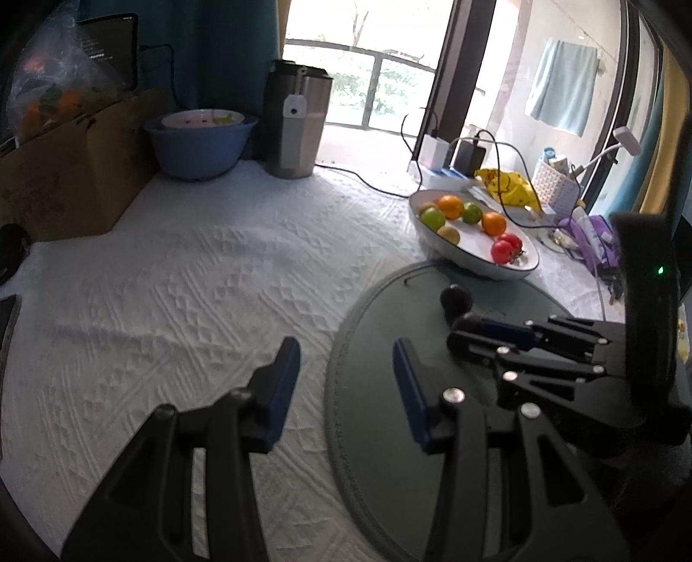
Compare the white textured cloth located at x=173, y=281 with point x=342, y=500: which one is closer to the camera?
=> Point x=342, y=500
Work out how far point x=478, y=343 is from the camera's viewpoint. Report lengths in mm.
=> 155 millimeters
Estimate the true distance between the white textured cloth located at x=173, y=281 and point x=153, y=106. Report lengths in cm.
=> 29.2 centimeters
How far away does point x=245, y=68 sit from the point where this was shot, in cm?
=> 25.6 centimeters
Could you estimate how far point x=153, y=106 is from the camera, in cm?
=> 24.5 centimeters
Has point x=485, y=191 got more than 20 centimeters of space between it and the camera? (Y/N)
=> Y
